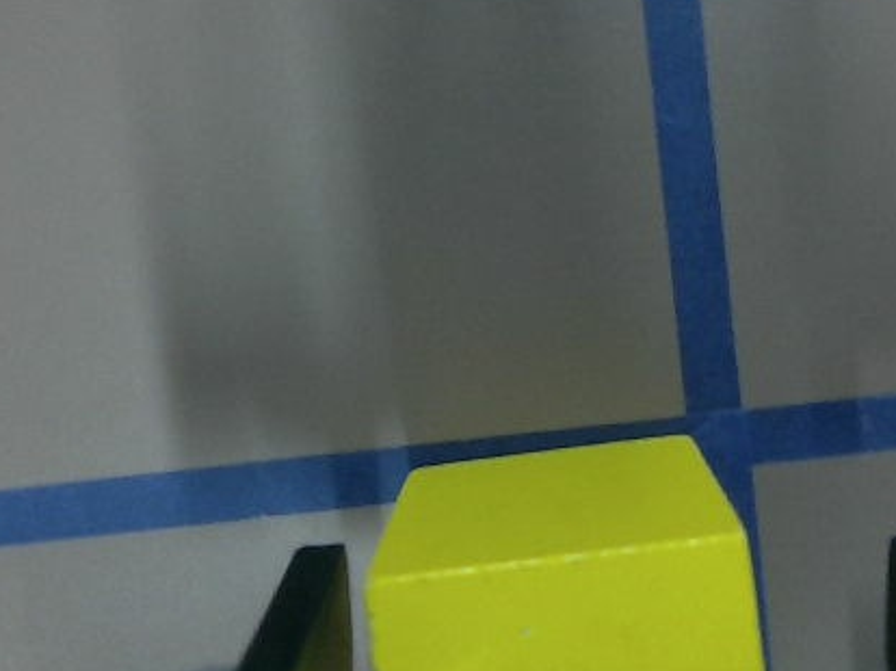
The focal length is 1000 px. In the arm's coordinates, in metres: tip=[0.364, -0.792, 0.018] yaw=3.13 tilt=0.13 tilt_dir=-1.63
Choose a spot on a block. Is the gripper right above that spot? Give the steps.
Block: pixel (561, 587)
Going straight down, the gripper lands at: (613, 573)
Gap right in the picture: about -0.009 m
Gap up in the picture: about 0.009 m
Picture right, in the arm's axes = (cos(yaw), sin(yaw)) = (cos(3.13), sin(3.13)) = (-1.000, 0.012)
Picture up, in the arm's axes = (-sin(yaw), cos(yaw)) = (-0.012, -1.000)
Move = gap right * picture right + gap up * picture up = -0.009 * (-1.000, 0.012) + 0.009 * (-0.012, -1.000) = (0.009, -0.009) m
New position = tip + move = (0.364, -0.792) + (0.009, -0.009) = (0.373, -0.801) m
Distance to move = sqrt(0.009^2 + (-0.009)^2) = 0.013 m
Lined up (within 0.02 m)? 0.013 < 0.02, so yes
